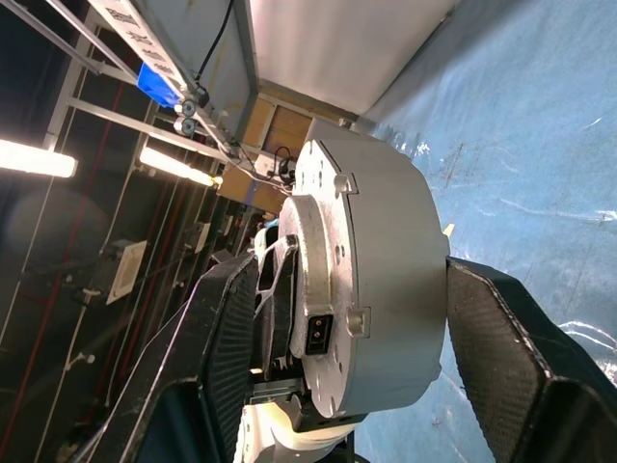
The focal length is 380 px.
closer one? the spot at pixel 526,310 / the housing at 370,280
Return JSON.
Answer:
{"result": "spot at pixel 526,310"}
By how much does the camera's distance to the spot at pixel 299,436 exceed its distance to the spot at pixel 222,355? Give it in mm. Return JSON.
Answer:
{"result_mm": 89}
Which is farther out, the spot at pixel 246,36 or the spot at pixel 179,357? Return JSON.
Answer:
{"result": "spot at pixel 246,36"}
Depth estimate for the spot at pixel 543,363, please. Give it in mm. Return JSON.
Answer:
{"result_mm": 61}
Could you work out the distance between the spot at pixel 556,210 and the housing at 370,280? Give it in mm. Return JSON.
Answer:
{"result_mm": 219}
